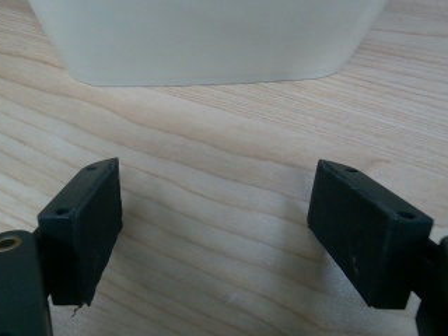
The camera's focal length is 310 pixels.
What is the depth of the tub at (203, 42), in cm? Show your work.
True span: about 10.9 cm
Edge pixels: (52, 43), (359, 43)
Span in pixels = 359 - 52 = 307 px
Distance = focal length * true span / span in pixels = 310 * 10.9 / 307 = 11.0 cm
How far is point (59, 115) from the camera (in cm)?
13.1
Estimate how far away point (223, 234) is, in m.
0.105
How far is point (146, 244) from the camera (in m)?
0.103
